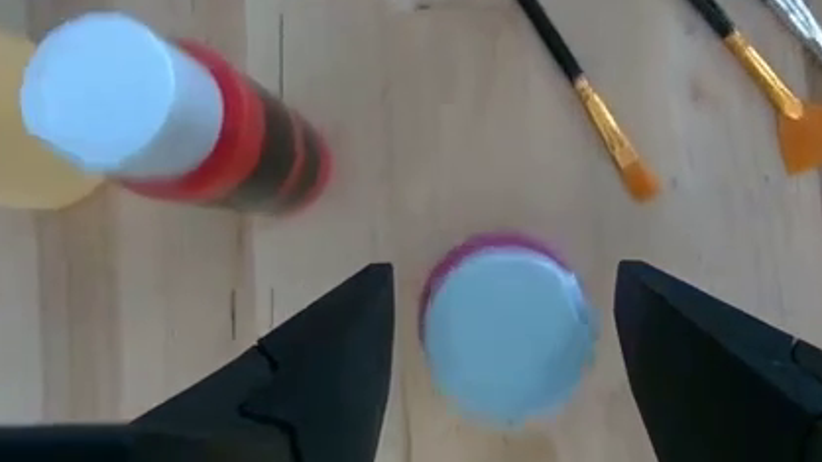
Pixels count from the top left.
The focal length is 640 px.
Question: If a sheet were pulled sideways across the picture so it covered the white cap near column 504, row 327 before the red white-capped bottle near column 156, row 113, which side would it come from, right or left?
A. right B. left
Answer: A.

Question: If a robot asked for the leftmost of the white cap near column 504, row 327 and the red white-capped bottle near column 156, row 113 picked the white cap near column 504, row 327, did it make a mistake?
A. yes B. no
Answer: A.

